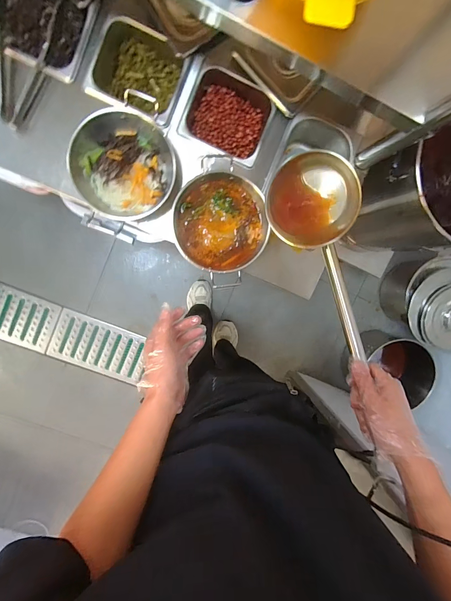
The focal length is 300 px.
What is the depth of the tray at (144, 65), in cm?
60.6
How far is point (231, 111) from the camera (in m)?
0.593
